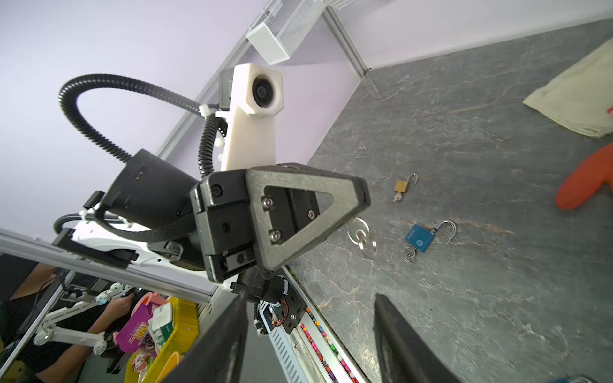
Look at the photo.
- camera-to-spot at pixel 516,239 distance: 31.0 cm
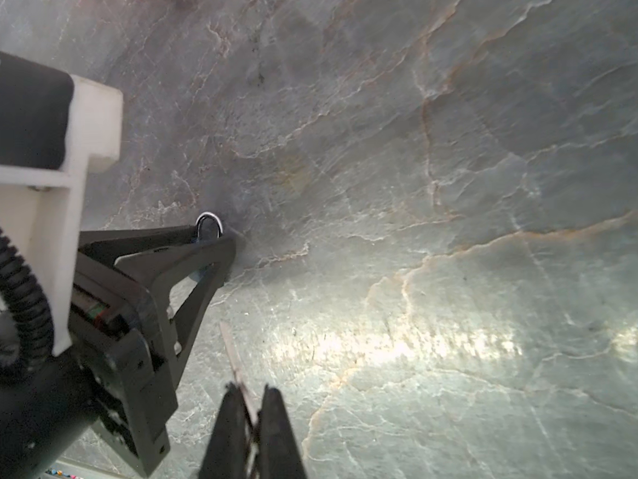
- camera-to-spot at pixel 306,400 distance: 21.8 cm
